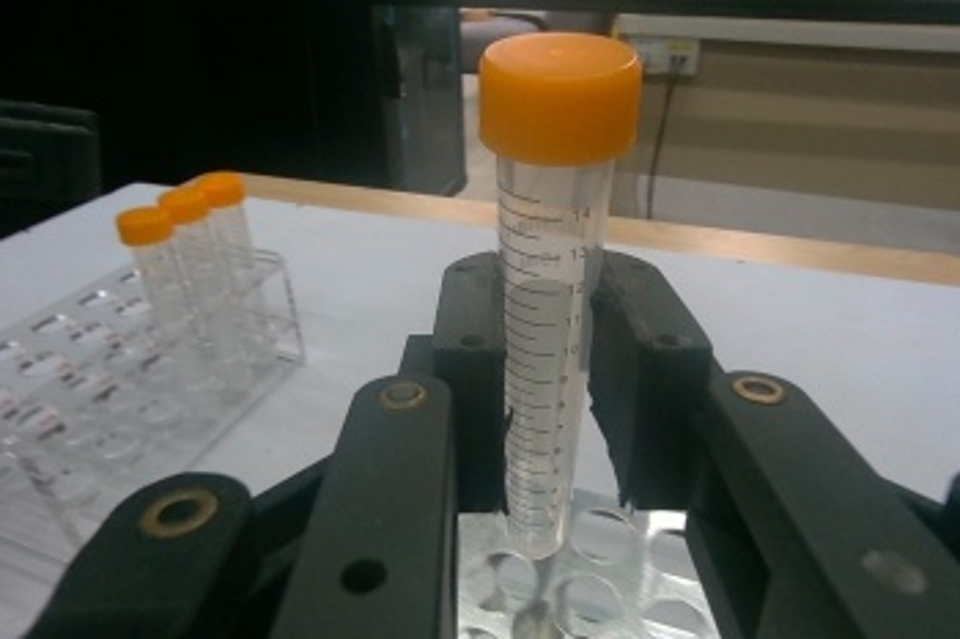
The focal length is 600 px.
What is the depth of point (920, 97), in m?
1.33
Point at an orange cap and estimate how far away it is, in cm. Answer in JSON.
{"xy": [558, 78], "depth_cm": 6.9}
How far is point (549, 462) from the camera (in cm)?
11.6
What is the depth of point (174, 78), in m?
1.32
